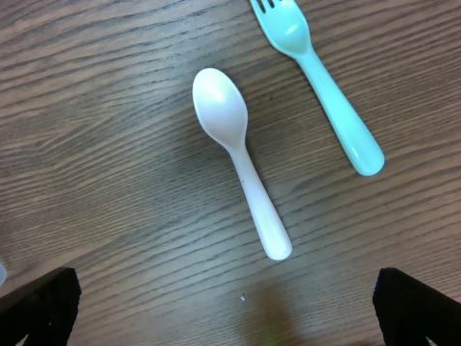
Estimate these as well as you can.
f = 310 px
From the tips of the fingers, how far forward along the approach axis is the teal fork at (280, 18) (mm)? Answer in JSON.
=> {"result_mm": 140}
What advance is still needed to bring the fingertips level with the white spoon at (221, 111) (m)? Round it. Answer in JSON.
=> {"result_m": 0.13}
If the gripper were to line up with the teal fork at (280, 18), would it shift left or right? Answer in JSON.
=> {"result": "right"}
